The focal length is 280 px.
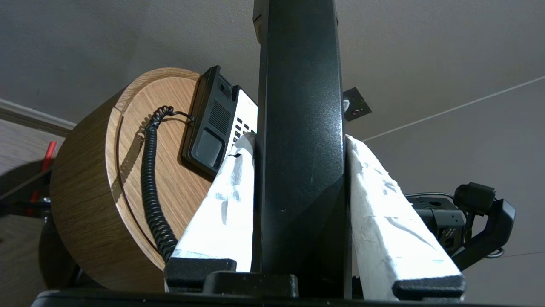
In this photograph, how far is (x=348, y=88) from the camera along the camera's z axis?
806 millimetres

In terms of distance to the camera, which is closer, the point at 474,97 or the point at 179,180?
the point at 179,180

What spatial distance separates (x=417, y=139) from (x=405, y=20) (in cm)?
49.9

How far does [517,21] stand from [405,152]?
0.48 meters

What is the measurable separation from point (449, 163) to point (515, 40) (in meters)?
0.38

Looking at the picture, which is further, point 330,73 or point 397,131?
point 397,131

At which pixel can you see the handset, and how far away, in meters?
(300, 127), 0.103 meters

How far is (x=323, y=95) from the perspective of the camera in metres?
0.11

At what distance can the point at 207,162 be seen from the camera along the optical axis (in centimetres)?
46.2

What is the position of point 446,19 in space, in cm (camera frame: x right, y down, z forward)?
(36.8, -29.5, 60.2)

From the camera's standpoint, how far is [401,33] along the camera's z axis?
62.7cm

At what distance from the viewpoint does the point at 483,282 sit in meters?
0.77

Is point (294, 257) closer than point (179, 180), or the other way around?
point (294, 257)

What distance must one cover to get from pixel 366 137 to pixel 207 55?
708 millimetres

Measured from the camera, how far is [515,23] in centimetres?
62.1

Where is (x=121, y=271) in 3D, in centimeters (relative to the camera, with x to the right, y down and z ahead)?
(-20.3, 15.1, 36.3)

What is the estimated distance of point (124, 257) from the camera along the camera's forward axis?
0.35 m

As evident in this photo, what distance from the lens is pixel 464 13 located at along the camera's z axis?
0.59m
